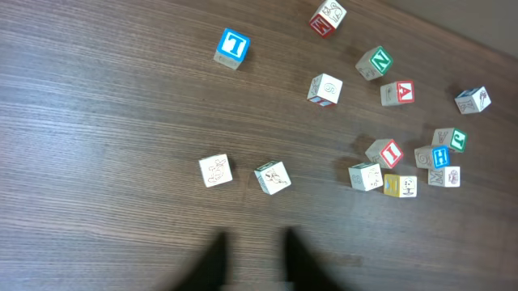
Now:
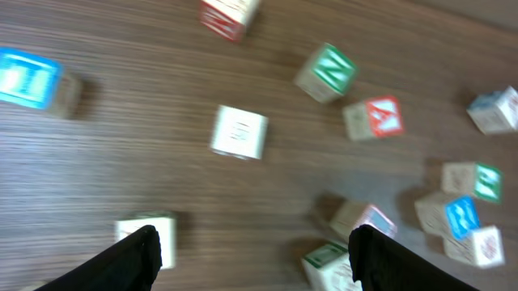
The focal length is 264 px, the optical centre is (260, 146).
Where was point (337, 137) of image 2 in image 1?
[374, 102]
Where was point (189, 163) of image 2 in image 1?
[294, 104]
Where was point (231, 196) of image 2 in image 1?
[314, 126]
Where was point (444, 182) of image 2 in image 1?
[433, 139]
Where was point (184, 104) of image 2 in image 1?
[294, 70]
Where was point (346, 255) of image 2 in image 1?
[377, 164]
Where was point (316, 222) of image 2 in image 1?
[357, 150]
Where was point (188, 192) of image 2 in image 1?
[293, 120]
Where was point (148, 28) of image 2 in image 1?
[279, 23]
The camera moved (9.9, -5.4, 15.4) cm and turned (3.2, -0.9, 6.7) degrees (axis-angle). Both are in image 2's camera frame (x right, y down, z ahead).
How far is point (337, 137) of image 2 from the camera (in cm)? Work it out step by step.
In image 1: (374, 102)
Lens distortion: small
Without the rotation = (374, 102) rotated by (-3.2, 0.9, -6.7) degrees = (373, 104)
Shift in x = 373 − 337 = 36 px
Pixels from centre = 373 − 260 = 113 px
Depth = (focal length × move right − pixels from centre × move ahead) ÷ shift = (264 × 9.9 − 113 × 15.4) ÷ 36 = (2613.6 − 1740.2) ÷ 36 = 873.4 ÷ 36 = 24.3 cm
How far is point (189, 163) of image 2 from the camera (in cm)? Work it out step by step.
In image 1: (294, 104)
Lens distortion: small
Without the rotation = (294, 104) rotated by (-3.2, 0.9, -6.7) degrees = (294, 115)
Shift in x = 294 − 189 = 105 px
Pixels from centre = 294 − 260 = 34 px
Depth = (focal length × move right − pixels from centre × move ahead) ÷ shift = (264 × 9.9 − 34 × 15.4) ÷ 105 = (2613.6 − 523.6) ÷ 105 = 2090 ÷ 105 = 19.9 cm
